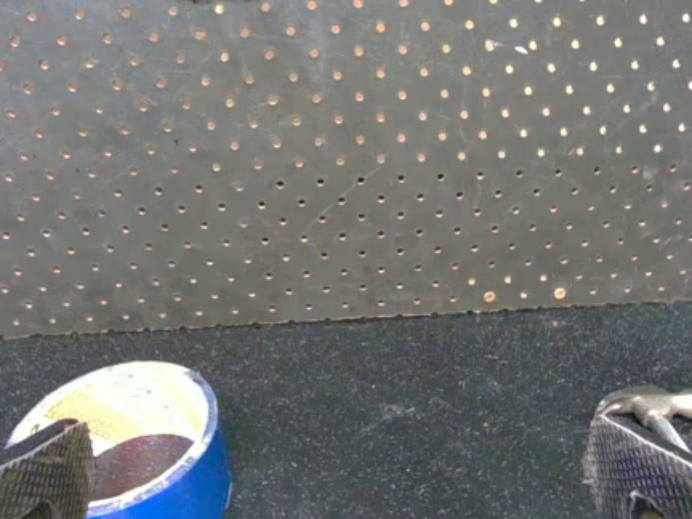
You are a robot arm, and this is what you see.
What is the direct line distance between the pegboard at x=345, y=149 and the tape roll at x=136, y=444? Answer: 20.7 cm.
how far pixel x=249, y=120 from pixel x=71, y=241 Answer: 14.7 cm.
How long would a straight line from pixel x=116, y=2 to pixel x=199, y=16 be? Answer: 4.6 cm.
So how far is pixel x=329, y=175 from pixel x=471, y=68? Answer: 10.3 cm.
